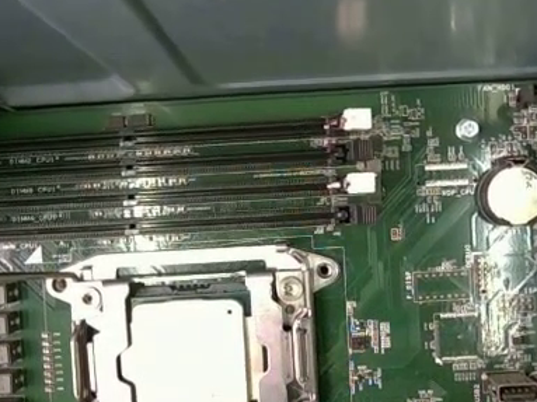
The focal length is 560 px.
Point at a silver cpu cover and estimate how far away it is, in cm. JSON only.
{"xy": [188, 334], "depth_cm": 18.8}
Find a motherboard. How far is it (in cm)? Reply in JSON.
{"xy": [108, 301], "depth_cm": 19.0}
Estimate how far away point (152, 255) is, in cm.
19.5
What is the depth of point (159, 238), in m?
0.195
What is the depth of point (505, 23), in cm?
13.8
